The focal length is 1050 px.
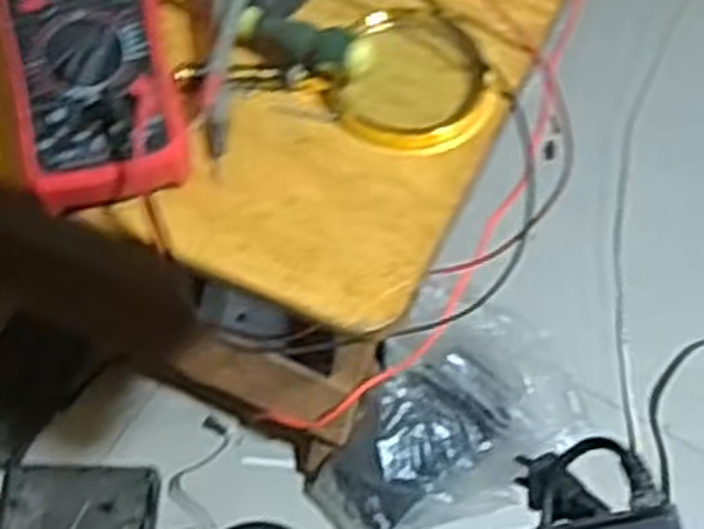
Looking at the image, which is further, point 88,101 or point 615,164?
point 615,164

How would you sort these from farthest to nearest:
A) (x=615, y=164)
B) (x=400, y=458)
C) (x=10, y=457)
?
1. (x=615, y=164)
2. (x=10, y=457)
3. (x=400, y=458)

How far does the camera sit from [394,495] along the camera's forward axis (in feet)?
3.13

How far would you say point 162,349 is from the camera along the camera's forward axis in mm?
1097

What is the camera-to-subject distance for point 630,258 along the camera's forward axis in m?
1.15

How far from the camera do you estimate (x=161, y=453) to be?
1053 mm

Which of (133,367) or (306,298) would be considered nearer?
(306,298)

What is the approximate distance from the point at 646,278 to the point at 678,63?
11.17 inches

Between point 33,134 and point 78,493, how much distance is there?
2.000 ft

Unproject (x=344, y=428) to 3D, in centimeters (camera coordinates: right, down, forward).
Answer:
(-0.7, 15.4, 98.4)

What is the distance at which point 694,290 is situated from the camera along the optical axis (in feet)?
3.79

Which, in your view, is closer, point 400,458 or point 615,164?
point 400,458

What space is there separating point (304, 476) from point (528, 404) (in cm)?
24.1

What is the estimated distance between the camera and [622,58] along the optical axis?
1.23m

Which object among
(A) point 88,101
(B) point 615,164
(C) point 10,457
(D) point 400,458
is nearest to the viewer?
(A) point 88,101

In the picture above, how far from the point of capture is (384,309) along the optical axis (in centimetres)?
53.3

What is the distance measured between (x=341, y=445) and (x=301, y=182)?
1.508 ft

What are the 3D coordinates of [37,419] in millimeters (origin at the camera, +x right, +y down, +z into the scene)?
(-333, 164, 1108)

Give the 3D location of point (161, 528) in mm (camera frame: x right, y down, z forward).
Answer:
(-185, 256, 1017)

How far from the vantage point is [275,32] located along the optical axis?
587 millimetres

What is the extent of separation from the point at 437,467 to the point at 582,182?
409 mm

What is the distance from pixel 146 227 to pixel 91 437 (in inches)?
22.88

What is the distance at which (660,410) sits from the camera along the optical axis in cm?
106.6
